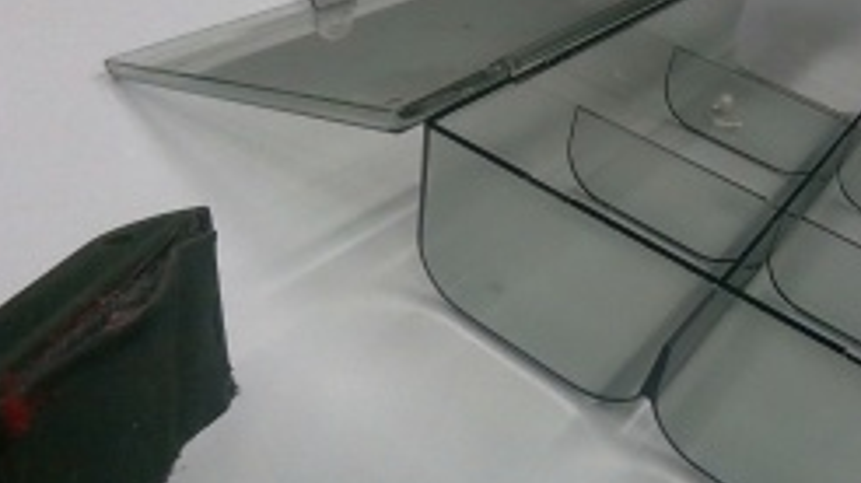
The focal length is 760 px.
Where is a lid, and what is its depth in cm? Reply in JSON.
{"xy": [393, 47], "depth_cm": 26.0}
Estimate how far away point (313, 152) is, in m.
0.211
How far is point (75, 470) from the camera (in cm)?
6.1
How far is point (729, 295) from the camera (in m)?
0.122
